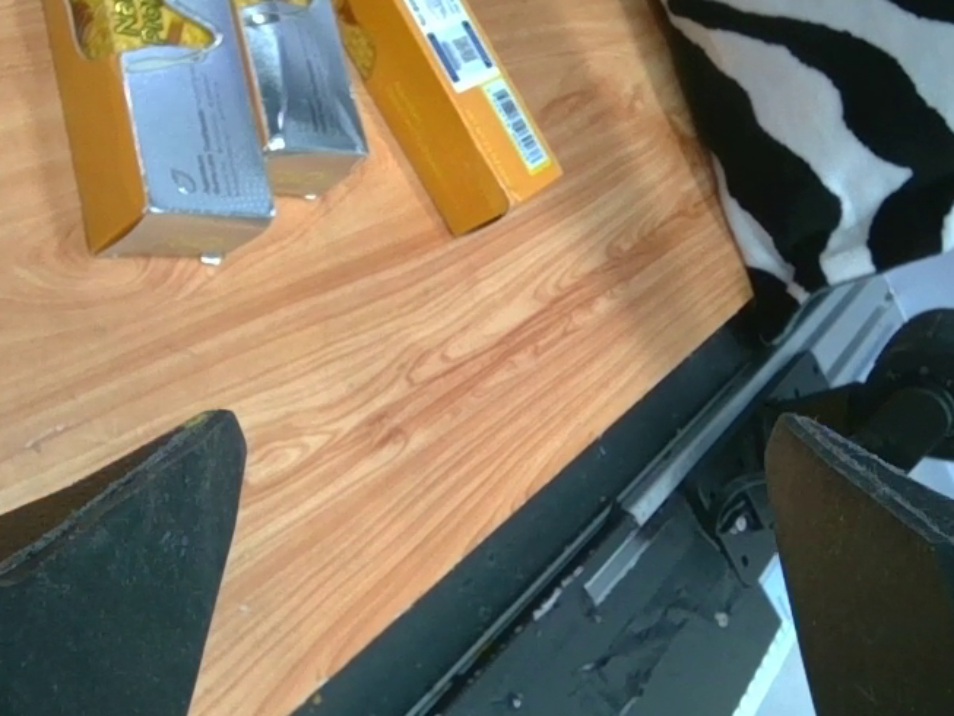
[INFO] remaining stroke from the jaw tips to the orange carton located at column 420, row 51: 26.6cm
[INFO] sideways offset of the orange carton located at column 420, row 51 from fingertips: 4.0cm to the left
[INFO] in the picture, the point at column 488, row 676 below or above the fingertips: below
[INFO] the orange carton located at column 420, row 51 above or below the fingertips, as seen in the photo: above
